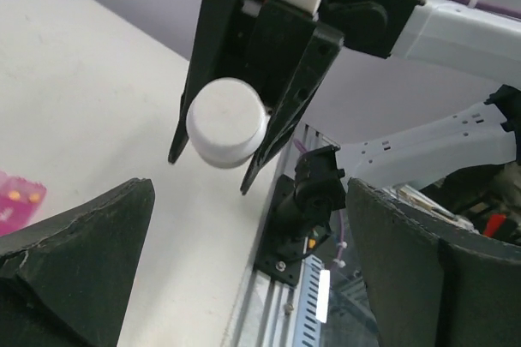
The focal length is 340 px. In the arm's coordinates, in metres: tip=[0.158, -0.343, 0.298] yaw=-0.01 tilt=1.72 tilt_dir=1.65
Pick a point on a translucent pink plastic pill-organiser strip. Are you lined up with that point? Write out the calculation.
Translucent pink plastic pill-organiser strip: pixel (8, 212)
Where the gripper would land, going straight down: below the image
Error right in the image ≈ -0.136 m
Error up in the image ≈ 0.103 m
Image right, in the arm's axes = (cos(yaw), sin(yaw)) = (cos(-0.01), sin(-0.01)) = (1.000, -0.010)
Image up, in the arm's axes = (-sin(yaw), cos(yaw)) = (0.010, 1.000)
Move = error right · image right + error up · image up = -0.136 · (1.000, -0.010) + 0.103 · (0.010, 1.000) = (-0.135, 0.104) m
Goal = tip + move = (0.158, -0.343) + (-0.135, 0.104) = (0.023, -0.239) m
Distance to move = √((-0.135)² + 0.104²) = 0.170 m
Lined up (within 0.02 m)? 0.170 ≥ 0.02, so no
